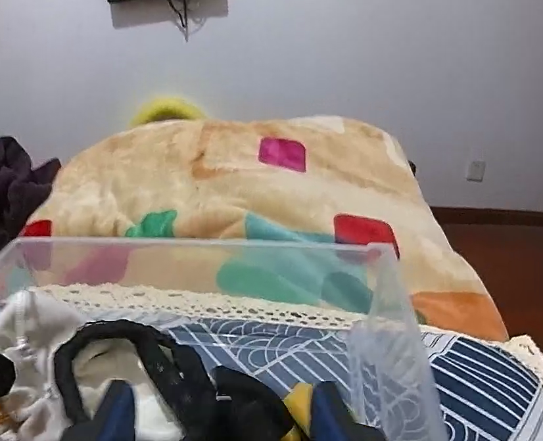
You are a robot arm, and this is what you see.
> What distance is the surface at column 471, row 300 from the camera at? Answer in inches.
Its depth is about 16.6 in.
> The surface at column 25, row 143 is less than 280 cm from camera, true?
Yep.
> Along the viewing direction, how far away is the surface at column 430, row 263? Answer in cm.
It's 48.0 cm away.
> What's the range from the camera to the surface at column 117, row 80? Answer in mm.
The depth is 1386 mm.
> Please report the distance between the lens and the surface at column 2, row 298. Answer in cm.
Its depth is about 22.2 cm.
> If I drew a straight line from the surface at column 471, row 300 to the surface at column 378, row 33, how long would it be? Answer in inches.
Just about 48.5 in.
